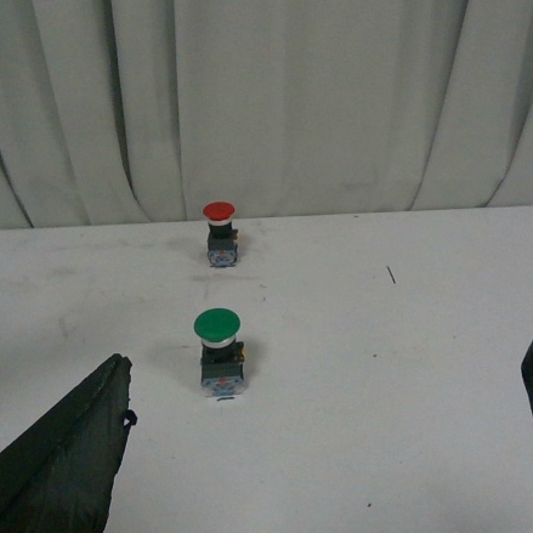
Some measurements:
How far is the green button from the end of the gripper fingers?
30.9 centimeters
